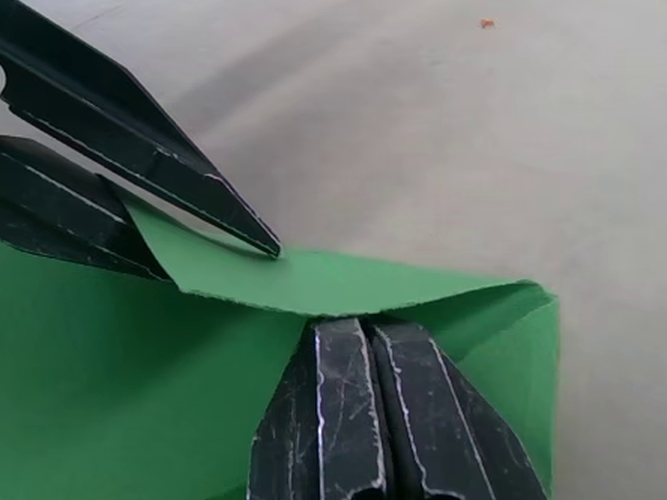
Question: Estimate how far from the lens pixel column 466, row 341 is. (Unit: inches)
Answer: Approximately 4.4in.

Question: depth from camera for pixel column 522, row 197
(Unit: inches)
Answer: About 5.8in from the camera.

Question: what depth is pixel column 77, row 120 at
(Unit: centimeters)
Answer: It's about 10.4cm away.

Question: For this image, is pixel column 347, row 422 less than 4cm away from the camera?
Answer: Nope.

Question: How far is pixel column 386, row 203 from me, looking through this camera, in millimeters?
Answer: 149mm or so.

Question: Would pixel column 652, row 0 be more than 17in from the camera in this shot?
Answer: Nope.

